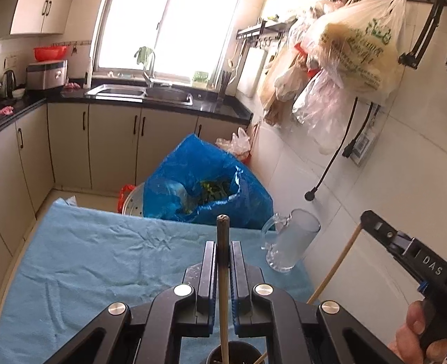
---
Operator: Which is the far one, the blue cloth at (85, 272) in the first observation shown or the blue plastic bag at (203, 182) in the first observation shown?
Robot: The blue plastic bag.
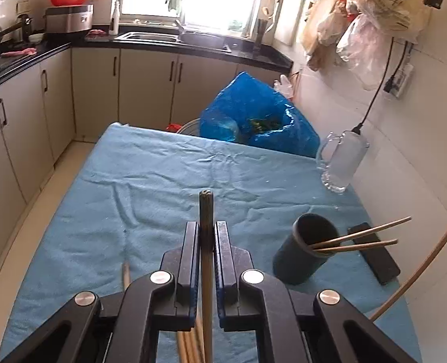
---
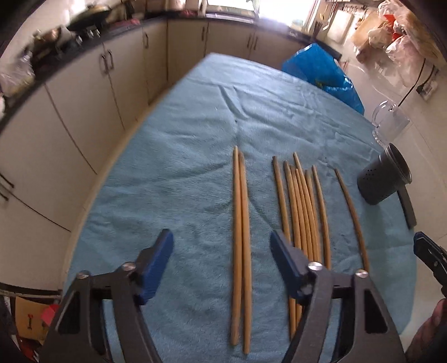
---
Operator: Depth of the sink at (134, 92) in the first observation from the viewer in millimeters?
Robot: Roughly 1333 mm.
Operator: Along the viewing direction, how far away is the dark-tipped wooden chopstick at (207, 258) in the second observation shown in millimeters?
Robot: Roughly 115 mm.
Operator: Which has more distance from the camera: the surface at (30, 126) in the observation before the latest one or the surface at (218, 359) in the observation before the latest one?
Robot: The surface at (30, 126) in the observation before the latest one.
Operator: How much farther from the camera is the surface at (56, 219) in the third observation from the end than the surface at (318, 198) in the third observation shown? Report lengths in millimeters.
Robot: 165 mm.
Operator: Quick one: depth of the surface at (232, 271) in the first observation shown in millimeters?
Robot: Roughly 92 mm.
